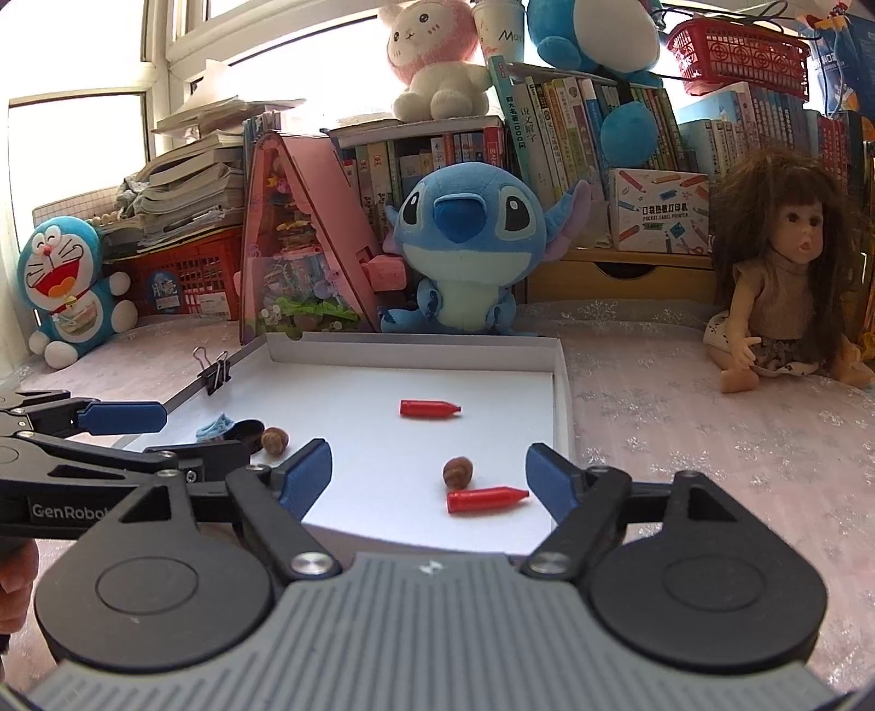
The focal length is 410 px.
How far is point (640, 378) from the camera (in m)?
0.33
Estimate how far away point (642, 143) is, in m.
0.37
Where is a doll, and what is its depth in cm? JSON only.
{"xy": [764, 257], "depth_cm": 29.1}
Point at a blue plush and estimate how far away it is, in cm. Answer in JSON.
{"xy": [469, 228], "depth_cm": 33.8}
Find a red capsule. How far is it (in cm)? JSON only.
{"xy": [411, 408], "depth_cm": 30.1}
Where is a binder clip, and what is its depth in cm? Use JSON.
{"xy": [214, 373], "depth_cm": 32.9}
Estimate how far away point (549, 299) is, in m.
0.44
